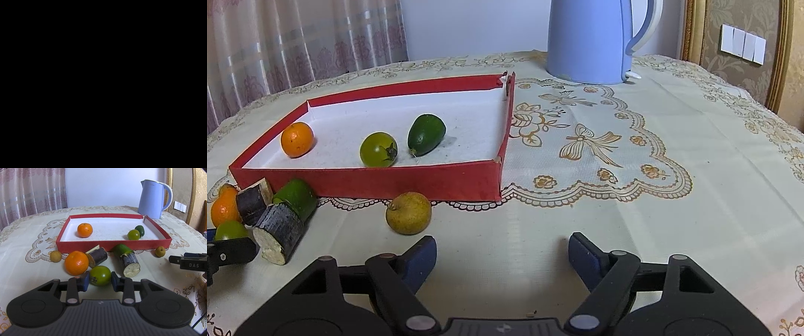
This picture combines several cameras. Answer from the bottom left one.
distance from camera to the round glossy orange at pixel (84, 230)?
0.250 m
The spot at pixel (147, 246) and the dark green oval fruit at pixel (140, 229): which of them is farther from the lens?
The dark green oval fruit at pixel (140, 229)
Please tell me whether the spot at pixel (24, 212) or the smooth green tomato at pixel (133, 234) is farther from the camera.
The spot at pixel (24, 212)
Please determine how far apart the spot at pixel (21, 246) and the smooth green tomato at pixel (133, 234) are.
0.348 m
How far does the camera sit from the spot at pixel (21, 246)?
0.234 m
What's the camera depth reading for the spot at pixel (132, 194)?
0.940 m
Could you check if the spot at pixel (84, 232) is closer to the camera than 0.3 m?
Yes
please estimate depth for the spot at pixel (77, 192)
1.049 m
